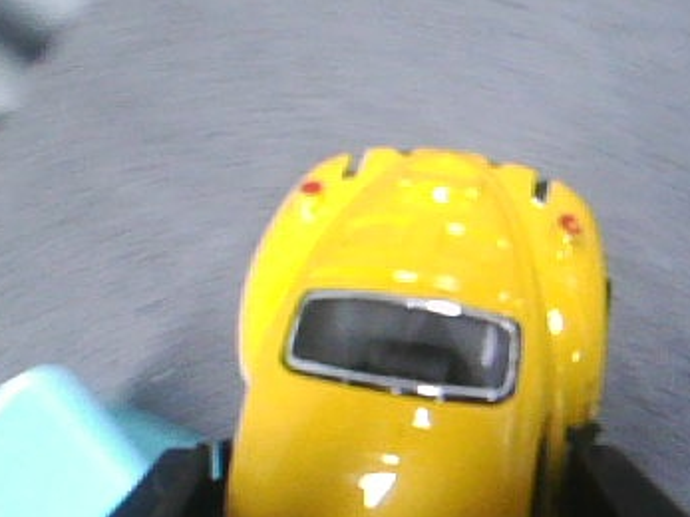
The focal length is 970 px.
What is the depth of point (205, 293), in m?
0.400
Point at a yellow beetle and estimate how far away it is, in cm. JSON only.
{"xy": [422, 309], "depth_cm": 11.5}
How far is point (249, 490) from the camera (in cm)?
11.3
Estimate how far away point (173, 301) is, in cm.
40.5
